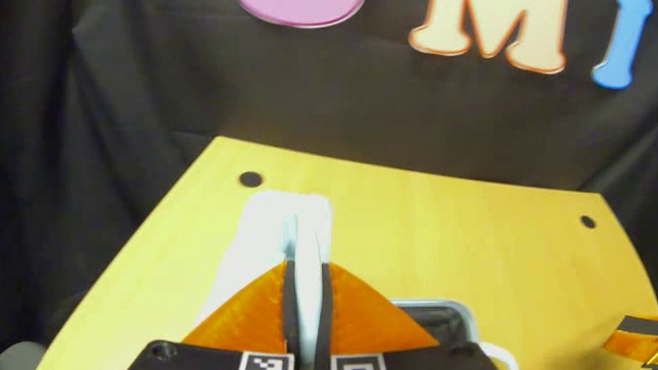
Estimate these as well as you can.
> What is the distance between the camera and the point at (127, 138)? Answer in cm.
78
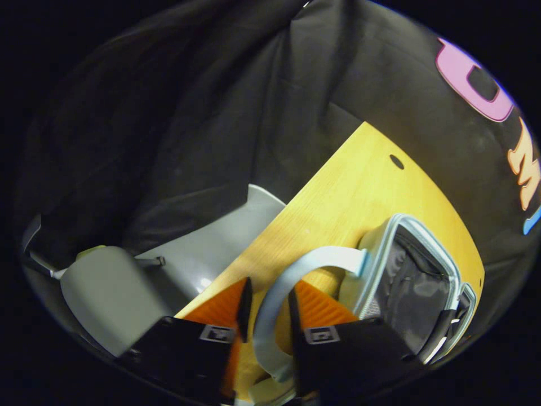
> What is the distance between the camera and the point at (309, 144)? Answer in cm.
66
